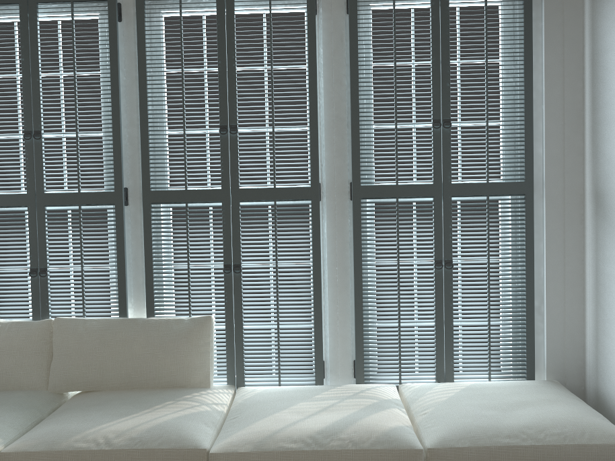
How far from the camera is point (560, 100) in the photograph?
286 cm

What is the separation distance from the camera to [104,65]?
286 cm

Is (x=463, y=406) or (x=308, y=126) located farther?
(x=308, y=126)

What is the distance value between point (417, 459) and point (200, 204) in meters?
1.58

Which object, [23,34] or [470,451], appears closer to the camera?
[470,451]

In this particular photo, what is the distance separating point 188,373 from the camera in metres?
2.78

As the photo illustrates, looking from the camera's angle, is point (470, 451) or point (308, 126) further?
point (308, 126)

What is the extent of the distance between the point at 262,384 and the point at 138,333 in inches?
25.6

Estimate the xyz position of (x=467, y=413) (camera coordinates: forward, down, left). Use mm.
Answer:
(2404, 733, -642)

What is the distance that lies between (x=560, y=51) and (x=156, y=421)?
2.46 metres

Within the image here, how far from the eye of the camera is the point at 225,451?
2154 mm

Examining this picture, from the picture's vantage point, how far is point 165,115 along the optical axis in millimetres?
2942

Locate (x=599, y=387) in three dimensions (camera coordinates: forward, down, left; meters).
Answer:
(2.75, 0.72, -1.33)

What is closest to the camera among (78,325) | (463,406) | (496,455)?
(496,455)

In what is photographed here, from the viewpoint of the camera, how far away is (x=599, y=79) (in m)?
2.68

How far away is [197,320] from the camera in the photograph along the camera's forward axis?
2854 mm

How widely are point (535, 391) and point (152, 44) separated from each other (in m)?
2.41

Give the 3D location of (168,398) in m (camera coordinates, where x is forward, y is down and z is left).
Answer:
(2.63, 0.74, 0.62)

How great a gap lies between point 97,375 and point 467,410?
1.67 meters

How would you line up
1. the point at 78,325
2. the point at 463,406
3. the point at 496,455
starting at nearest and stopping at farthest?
the point at 496,455
the point at 463,406
the point at 78,325

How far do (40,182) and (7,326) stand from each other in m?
0.71

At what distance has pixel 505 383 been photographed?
277 centimetres

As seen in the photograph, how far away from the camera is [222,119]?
113 inches
